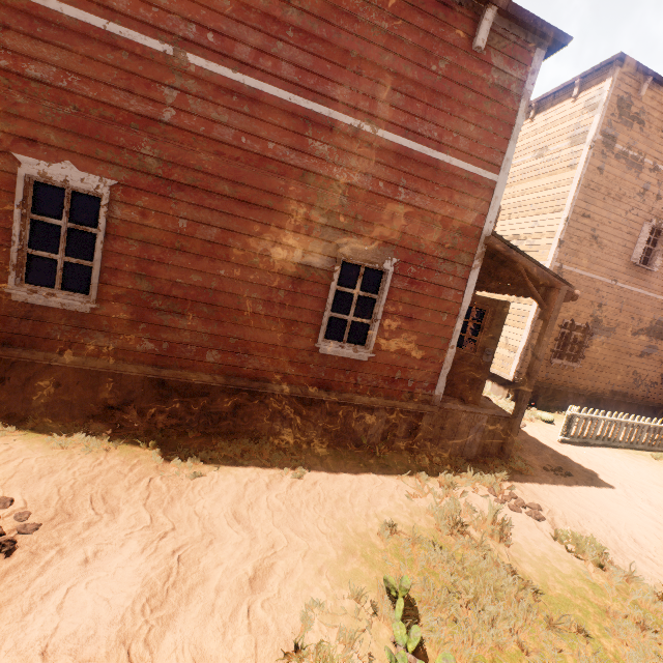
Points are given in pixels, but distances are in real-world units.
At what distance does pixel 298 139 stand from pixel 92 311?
362cm

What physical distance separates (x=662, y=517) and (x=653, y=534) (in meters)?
0.95

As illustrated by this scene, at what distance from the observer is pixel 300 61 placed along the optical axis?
440 centimetres

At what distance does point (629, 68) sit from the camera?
10.1 meters

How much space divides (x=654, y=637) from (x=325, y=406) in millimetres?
4425

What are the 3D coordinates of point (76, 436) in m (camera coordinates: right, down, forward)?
(-3.34, 1.37, 4.33)

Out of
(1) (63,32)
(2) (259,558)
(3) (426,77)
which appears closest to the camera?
(2) (259,558)

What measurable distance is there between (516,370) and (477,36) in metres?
9.66

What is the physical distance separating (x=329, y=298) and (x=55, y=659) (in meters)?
4.36

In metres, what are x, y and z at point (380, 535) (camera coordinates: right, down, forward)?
(0.58, 2.38, 3.88)

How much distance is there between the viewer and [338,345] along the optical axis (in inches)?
209

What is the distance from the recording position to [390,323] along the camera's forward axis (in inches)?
217

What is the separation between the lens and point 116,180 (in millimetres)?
4164

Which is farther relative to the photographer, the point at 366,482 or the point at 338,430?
the point at 338,430

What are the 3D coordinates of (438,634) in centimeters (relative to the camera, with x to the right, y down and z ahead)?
(90, 254, 278)

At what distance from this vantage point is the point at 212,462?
455cm

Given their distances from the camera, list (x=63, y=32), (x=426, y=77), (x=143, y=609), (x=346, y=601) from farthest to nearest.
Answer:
(x=426, y=77)
(x=63, y=32)
(x=346, y=601)
(x=143, y=609)

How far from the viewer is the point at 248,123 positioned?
4398mm

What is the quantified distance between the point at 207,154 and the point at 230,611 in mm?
4969

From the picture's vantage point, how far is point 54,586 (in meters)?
2.59

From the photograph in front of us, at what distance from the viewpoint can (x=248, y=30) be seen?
4191mm

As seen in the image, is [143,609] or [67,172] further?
[67,172]

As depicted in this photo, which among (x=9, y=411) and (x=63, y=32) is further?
(x=9, y=411)
